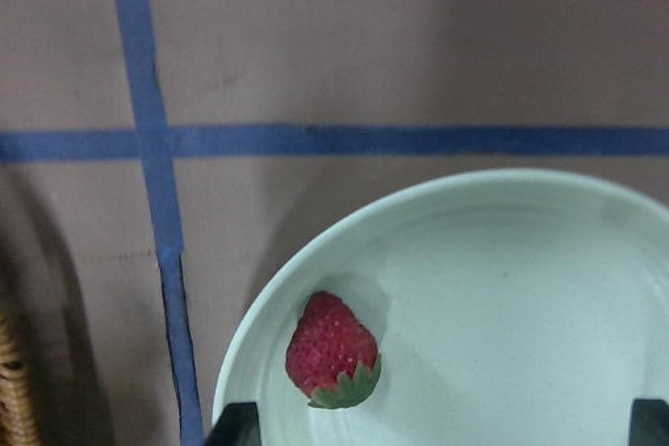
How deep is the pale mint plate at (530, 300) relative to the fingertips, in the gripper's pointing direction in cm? 6.4 cm
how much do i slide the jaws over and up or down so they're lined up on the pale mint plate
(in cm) right: 3.4 cm; up: 1.2 cm
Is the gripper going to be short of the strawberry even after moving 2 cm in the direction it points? yep
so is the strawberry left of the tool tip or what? yep
